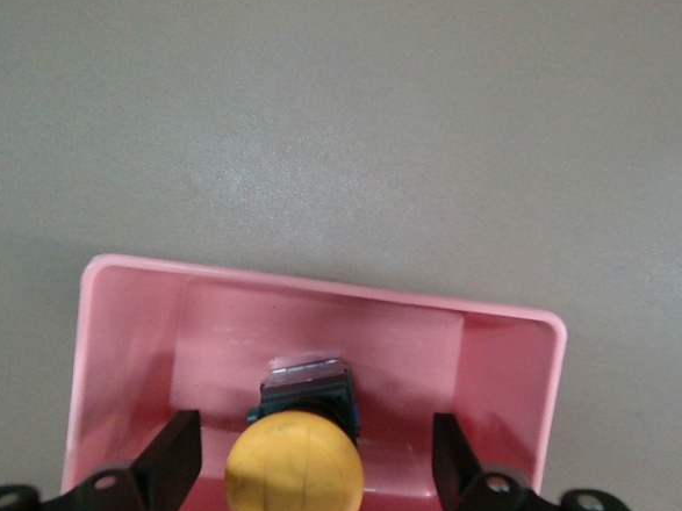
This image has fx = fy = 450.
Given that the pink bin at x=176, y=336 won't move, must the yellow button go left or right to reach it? Left
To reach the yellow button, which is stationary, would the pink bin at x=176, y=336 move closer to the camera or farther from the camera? Closer
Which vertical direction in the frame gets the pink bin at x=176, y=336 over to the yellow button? Down
